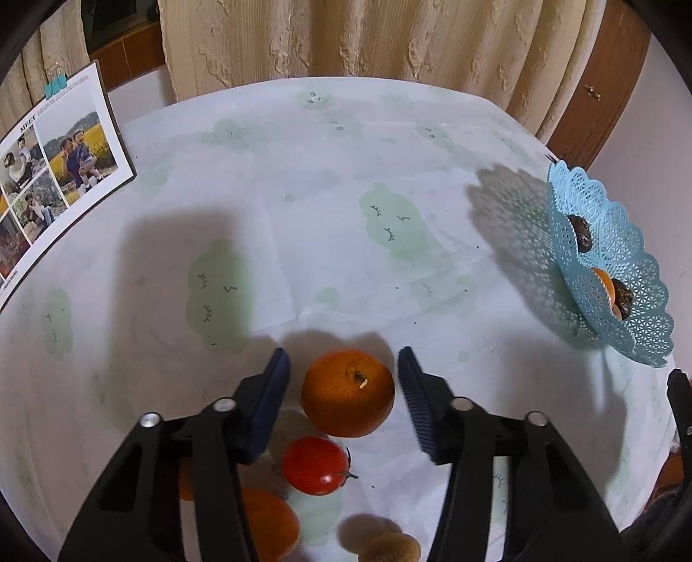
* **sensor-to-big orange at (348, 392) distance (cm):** 9.4
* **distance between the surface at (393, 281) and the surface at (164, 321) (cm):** 13.7
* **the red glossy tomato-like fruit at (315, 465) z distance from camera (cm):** 8.6
